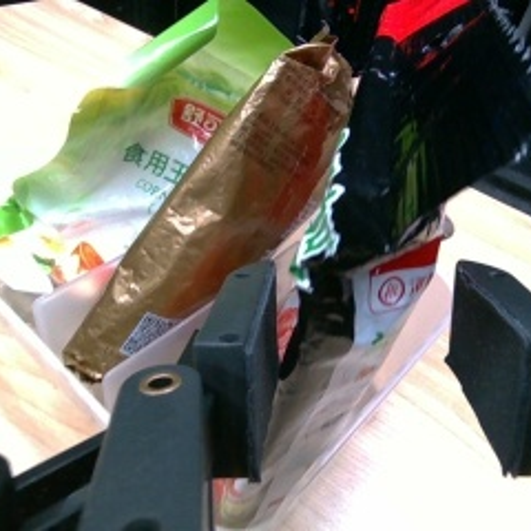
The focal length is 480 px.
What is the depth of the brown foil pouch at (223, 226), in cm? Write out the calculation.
Physical size ~ 15.4 cm
Edges: (128, 356), (344, 62)
Size in pixels = sqrt((344 - 128)**2 + (356 - 62)**2) = 365 px
Depth = focal length * physical size / size in pixels = 480 * 15.4 / 365 = 20.3 cm
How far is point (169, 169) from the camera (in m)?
0.234
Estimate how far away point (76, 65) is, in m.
0.491
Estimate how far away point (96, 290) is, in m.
0.230
